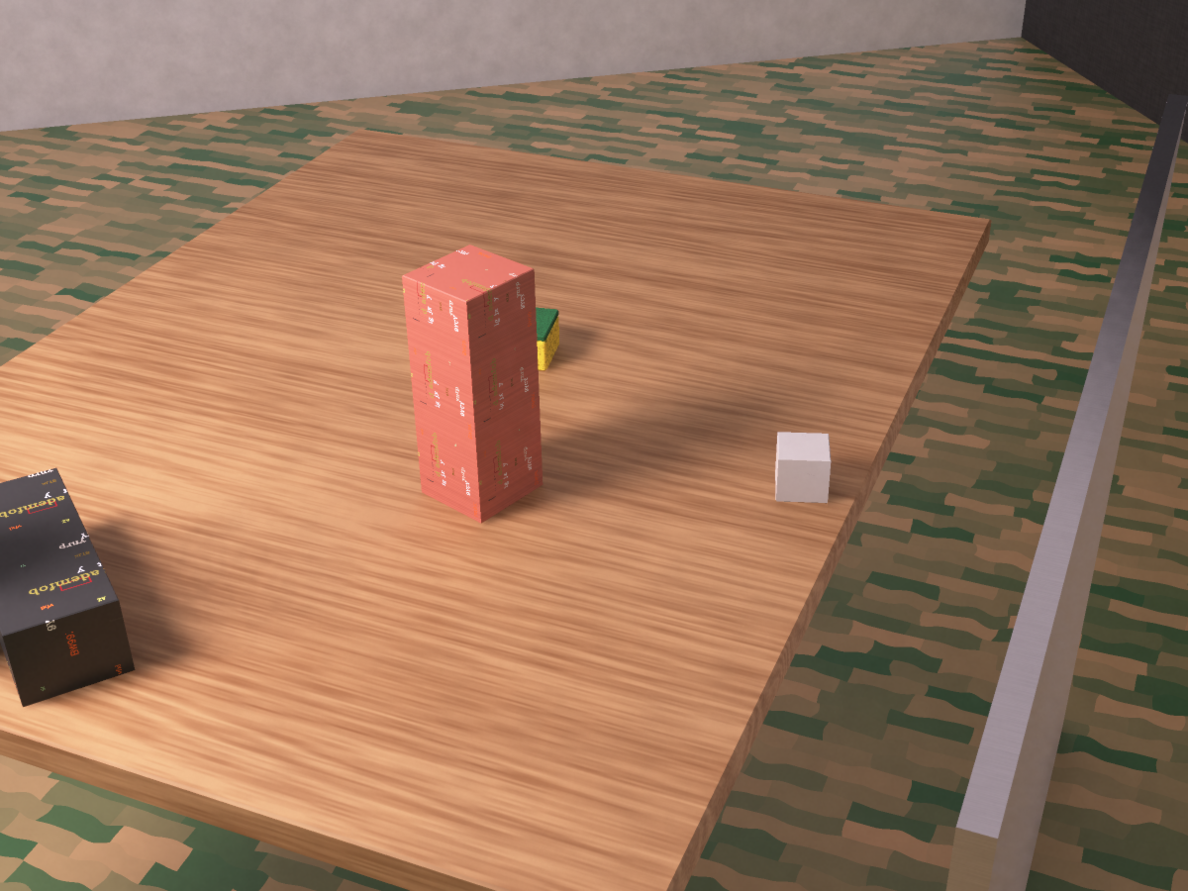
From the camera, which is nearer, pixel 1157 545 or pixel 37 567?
pixel 37 567

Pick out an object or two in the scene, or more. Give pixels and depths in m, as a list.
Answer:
- block (802, 467): 1.241 m

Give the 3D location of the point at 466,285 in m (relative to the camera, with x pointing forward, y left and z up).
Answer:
(1.155, 0.097, 0.122)

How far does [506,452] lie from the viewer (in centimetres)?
123.3

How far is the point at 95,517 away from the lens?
1257 millimetres

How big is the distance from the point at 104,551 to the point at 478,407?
32.4cm

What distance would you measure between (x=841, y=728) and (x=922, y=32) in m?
3.022

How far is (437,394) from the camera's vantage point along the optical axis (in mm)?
1206

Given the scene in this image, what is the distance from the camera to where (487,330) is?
1.162 meters

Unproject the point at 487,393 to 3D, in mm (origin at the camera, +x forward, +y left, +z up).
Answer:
(1188, 83, 41)

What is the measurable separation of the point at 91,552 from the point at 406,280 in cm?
30.8

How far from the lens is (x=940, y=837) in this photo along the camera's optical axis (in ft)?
6.245

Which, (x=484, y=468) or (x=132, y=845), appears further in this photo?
(x=132, y=845)

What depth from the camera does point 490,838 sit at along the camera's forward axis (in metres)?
0.952

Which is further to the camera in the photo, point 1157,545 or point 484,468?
point 1157,545

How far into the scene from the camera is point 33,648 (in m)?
1.043

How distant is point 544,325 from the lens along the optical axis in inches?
57.10
